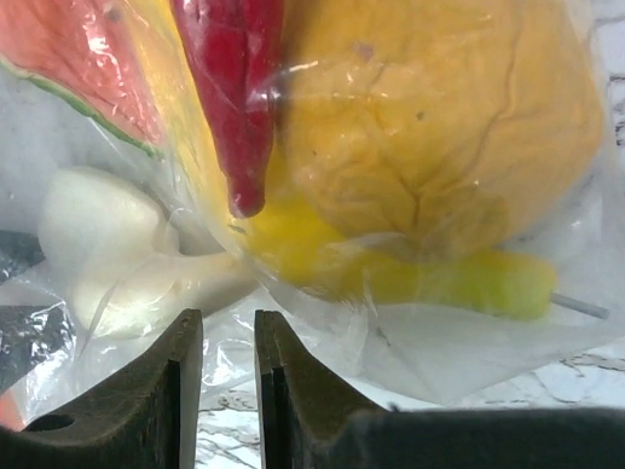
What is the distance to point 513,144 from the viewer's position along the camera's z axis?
0.347ft

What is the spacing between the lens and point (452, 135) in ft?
0.346

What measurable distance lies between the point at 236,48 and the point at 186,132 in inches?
1.21

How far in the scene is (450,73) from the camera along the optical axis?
0.336ft

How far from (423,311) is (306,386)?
0.059 meters

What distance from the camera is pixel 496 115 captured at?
0.339 ft

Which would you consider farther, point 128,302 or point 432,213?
point 128,302

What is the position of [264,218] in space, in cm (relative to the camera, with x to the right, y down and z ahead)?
(-1.2, -0.4, 12.6)

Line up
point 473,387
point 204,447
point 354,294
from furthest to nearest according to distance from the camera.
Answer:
1. point 204,447
2. point 473,387
3. point 354,294

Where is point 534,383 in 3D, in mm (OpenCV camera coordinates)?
(65, 44, 160)

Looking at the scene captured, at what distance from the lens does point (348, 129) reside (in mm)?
110

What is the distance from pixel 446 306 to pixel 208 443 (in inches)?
5.83

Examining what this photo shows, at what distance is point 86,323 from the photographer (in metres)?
0.178

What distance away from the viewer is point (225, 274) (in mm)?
157

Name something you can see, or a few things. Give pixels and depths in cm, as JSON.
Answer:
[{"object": "red chilli", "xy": [233, 71], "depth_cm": 10.6}, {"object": "round orange-yellow fruit", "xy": [439, 108], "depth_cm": 10.4}, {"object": "watermelon slice", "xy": [64, 24], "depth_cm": 12.8}]

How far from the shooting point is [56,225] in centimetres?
17.5

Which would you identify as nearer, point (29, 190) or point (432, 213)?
point (432, 213)
